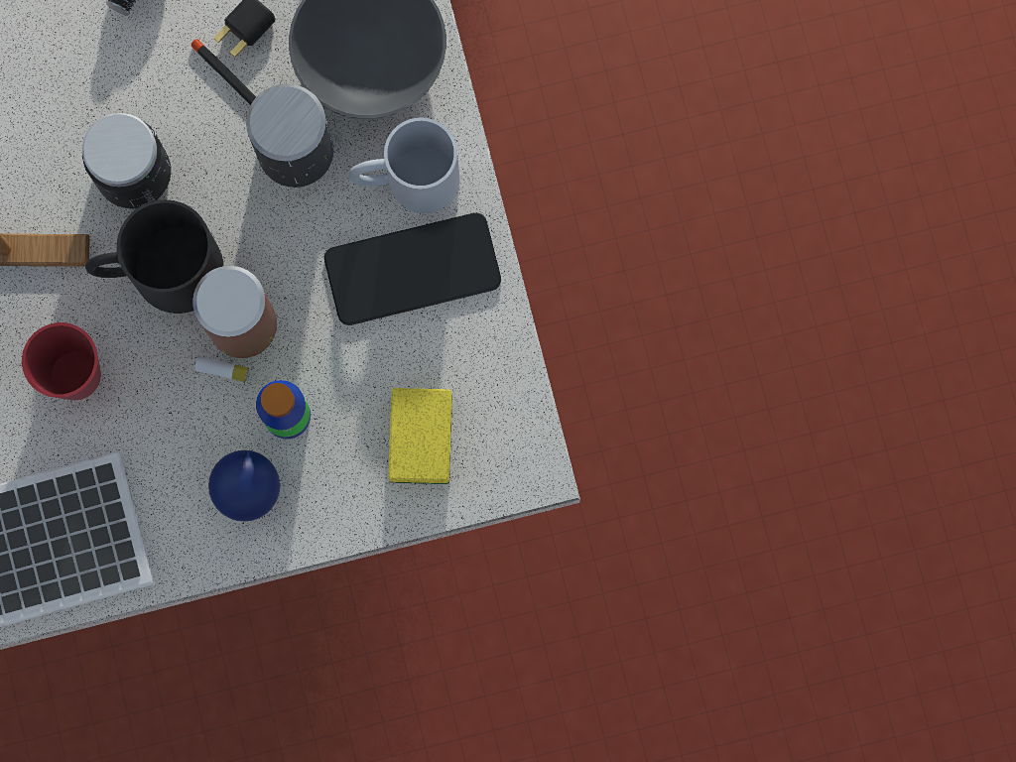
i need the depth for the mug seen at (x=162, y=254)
around 2.43 m
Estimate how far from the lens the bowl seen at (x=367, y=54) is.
around 2.46 m
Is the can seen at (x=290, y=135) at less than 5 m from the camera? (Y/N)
Y
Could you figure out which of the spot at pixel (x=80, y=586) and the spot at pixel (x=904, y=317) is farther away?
the spot at pixel (x=904, y=317)
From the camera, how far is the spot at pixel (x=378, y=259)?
around 2.42 m
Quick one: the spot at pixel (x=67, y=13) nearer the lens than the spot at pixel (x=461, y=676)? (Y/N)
Y
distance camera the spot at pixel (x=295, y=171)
around 2.38 m
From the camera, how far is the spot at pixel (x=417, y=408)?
around 2.38 m
